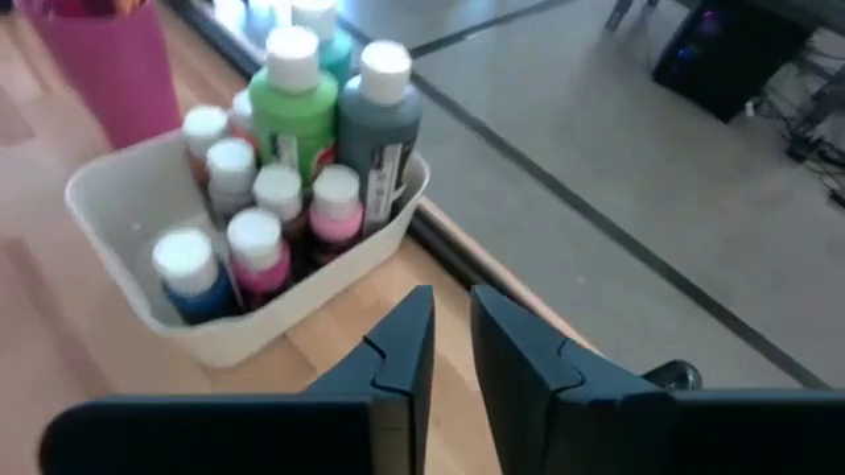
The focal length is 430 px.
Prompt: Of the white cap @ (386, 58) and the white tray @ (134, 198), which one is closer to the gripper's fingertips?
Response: the white cap

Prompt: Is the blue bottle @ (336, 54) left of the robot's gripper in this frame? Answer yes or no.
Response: yes

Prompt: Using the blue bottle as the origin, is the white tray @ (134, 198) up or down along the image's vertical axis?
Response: down

